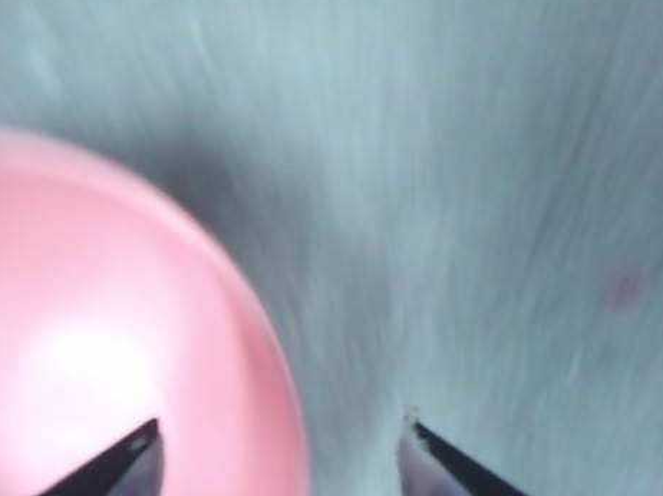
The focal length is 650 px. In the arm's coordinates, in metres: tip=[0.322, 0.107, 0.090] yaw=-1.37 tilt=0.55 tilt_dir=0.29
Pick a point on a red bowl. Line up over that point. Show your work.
Red bowl: at (20, 304)
Spot straight below the gripper: (290, 432)
Offset right in the picture ≈ -0.078 m
Offset up in the picture ≈ 0.036 m
Picture right, in the arm's axes = (cos(yaw), sin(yaw)) = (cos(-1.37), sin(-1.37)) = (0.199, -0.980)
Picture up, in the arm's axes = (-sin(yaw), cos(yaw)) = (0.980, 0.199)
Move = offset right × picture right + offset up × picture up = -0.078 × (0.199, -0.980) + 0.036 × (0.980, 0.199) = (0.020, 0.084) m
Target = tip + move = (0.322, 0.107) + (0.020, 0.084) = (0.342, 0.191) m
Length of the move = √(0.020² + 0.084²) = 0.086 m
Lined up to begin with (within 0.02 m)? 0.086 ≥ 0.02, so no
